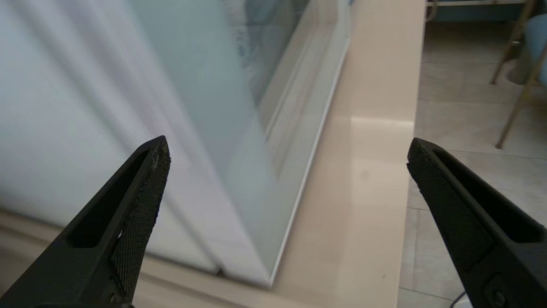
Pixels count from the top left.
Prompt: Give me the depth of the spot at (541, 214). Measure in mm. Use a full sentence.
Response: The z-distance from the camera to the spot at (541, 214) is 1261 mm.

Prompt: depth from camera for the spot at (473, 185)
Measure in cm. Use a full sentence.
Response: Seen from the camera, the spot at (473, 185) lies at a depth of 9.8 cm.

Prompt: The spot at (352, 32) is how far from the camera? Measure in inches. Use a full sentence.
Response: In this image, the depth of the spot at (352, 32) is roughly 22.6 in.

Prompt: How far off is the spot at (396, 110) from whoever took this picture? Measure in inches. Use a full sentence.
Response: In this image, the depth of the spot at (396, 110) is roughly 16.7 in.

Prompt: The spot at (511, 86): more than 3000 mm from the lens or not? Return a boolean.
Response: false

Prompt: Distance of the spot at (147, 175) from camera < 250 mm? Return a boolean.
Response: true

